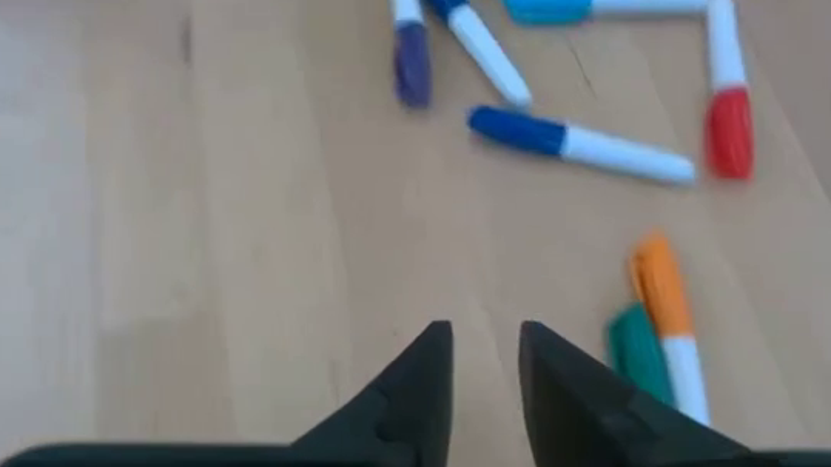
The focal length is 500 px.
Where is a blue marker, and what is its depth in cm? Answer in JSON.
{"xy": [546, 137], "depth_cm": 19.3}
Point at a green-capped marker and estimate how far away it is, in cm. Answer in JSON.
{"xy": [635, 350], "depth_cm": 16.9}
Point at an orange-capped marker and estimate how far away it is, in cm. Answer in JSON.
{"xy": [656, 276], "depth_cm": 17.7}
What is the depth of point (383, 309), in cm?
18.5
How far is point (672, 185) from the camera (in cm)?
19.8
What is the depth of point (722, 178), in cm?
19.8
